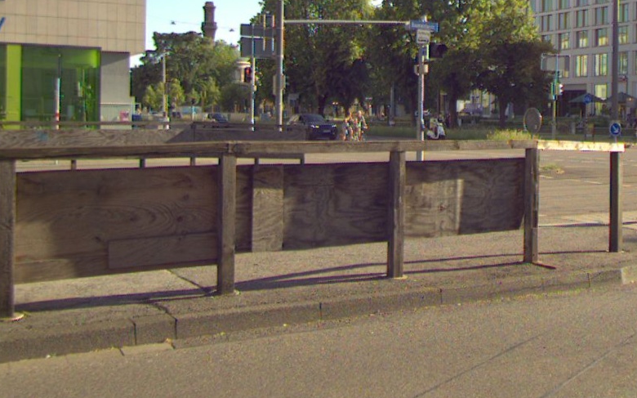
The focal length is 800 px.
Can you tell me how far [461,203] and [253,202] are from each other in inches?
74.4

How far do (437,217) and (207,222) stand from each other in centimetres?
200

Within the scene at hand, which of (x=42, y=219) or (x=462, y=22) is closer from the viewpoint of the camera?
(x=42, y=219)

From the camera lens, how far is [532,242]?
798cm

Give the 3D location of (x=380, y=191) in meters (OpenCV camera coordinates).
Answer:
(0.51, -0.06, 6.43)

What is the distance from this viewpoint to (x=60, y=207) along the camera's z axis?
5444 millimetres

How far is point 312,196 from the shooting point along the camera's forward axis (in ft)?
20.6

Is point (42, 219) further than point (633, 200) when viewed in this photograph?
No

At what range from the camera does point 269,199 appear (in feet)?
19.9

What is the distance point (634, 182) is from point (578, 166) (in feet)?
13.5

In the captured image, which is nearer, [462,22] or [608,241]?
[608,241]

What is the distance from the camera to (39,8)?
123 feet

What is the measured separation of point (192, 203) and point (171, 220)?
0.58 ft

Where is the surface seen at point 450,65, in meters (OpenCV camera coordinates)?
(10.30, -9.94, 61.37)

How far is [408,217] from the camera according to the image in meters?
6.56

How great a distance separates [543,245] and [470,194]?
4.67 ft

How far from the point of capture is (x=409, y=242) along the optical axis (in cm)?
815

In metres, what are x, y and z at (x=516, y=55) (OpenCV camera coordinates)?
(14.43, -10.02, 56.78)

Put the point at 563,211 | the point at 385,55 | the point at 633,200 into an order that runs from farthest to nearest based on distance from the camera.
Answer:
the point at 385,55 → the point at 633,200 → the point at 563,211

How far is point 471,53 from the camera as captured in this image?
198ft

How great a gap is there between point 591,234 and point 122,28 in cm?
3381

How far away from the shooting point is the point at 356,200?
6432 mm

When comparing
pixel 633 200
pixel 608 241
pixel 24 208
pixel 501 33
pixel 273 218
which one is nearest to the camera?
pixel 24 208
